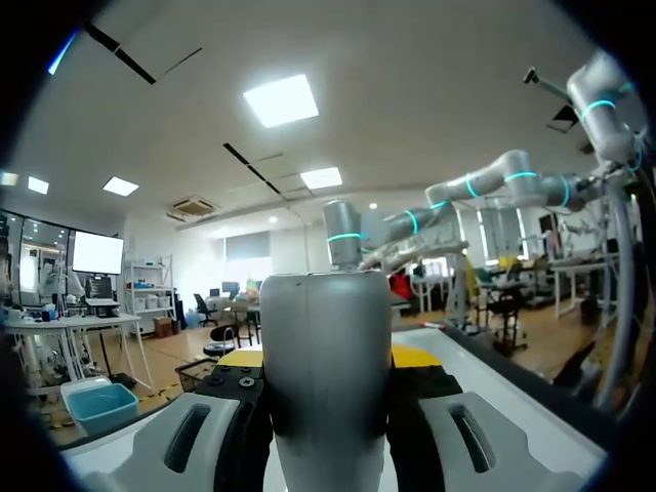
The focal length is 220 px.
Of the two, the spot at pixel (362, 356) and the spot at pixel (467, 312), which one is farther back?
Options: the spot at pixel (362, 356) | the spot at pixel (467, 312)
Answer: the spot at pixel (467, 312)
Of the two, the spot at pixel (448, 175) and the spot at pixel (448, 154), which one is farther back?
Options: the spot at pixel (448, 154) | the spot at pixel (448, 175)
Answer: the spot at pixel (448, 175)
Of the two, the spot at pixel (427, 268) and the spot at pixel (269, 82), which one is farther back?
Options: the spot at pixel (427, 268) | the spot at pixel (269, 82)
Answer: the spot at pixel (427, 268)
